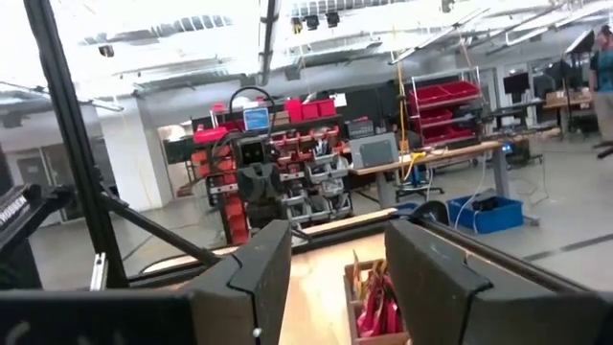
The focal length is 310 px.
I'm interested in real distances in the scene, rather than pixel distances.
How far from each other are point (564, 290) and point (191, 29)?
4165 millimetres

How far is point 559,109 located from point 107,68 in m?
6.071

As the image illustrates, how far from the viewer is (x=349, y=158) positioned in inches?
96.91

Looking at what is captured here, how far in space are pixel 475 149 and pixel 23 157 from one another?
564.7 cm

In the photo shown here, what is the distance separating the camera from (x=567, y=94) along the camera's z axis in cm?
418.1

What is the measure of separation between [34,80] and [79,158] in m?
4.509

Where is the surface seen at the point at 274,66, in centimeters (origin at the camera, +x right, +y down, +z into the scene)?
(-50.8, -160.8, 465.6)

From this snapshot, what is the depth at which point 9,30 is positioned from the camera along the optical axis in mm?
3101

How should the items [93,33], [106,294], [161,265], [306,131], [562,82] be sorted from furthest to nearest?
[562,82], [93,33], [306,131], [161,265], [106,294]

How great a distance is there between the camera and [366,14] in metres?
4.002

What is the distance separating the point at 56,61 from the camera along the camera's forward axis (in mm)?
628

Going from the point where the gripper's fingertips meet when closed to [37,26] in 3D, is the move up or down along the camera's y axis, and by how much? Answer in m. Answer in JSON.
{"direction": "up", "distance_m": 0.308}

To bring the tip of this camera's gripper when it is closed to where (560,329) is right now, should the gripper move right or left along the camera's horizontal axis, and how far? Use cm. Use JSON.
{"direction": "right", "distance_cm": 2.3}

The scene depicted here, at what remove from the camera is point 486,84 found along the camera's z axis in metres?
4.801

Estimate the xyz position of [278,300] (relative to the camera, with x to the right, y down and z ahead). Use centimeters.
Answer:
(-0.8, 3.3, 8.0)

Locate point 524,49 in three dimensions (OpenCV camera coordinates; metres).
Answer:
(3.386, -1.946, 4.807)

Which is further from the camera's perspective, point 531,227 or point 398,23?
point 398,23

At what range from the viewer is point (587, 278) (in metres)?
1.787

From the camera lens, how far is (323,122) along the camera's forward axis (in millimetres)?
2301

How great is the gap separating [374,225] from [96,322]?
0.800 meters

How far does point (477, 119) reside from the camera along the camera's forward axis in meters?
3.365

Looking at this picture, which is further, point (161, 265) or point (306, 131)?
point (306, 131)

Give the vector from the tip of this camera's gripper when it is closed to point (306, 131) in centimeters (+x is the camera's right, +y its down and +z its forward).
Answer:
(-2.0, -33.0, 220.3)

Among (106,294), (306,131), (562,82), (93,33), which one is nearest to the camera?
(106,294)

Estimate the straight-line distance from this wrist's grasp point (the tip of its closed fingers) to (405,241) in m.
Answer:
0.029

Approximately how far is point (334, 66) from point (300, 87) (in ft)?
2.085

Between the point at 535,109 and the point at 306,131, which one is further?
the point at 535,109
